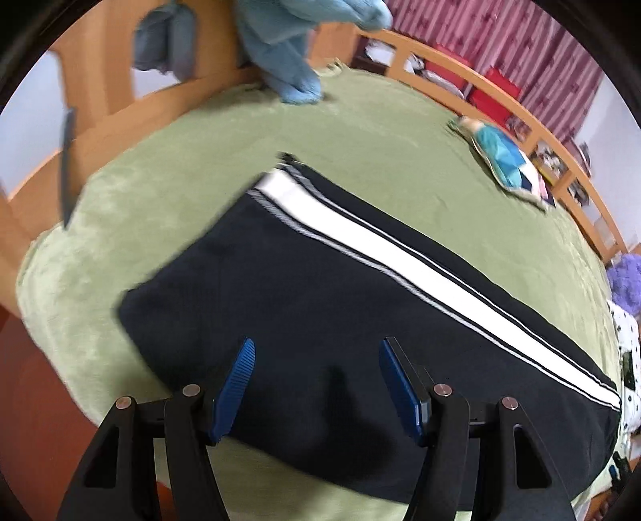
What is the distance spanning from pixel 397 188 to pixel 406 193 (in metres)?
0.014

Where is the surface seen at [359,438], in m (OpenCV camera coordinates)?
(0.028, 0.104, 0.136)

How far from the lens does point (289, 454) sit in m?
0.124

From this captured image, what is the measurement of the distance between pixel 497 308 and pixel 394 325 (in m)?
0.144

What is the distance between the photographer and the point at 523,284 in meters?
0.290

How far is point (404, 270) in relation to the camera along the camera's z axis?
20.7 centimetres

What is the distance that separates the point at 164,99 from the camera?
26.8 centimetres

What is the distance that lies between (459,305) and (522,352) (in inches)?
4.48

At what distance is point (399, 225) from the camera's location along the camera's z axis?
9.19 inches

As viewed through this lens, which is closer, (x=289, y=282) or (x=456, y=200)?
(x=289, y=282)

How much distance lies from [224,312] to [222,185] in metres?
0.149

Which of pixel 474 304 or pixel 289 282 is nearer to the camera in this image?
pixel 289 282

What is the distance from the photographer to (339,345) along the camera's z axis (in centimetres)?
16.5

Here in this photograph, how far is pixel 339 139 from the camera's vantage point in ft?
1.169

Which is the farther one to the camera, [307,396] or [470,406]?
[307,396]

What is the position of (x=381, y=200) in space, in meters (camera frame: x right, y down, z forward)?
(0.080, -0.097, 0.288)

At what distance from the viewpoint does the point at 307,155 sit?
305 mm
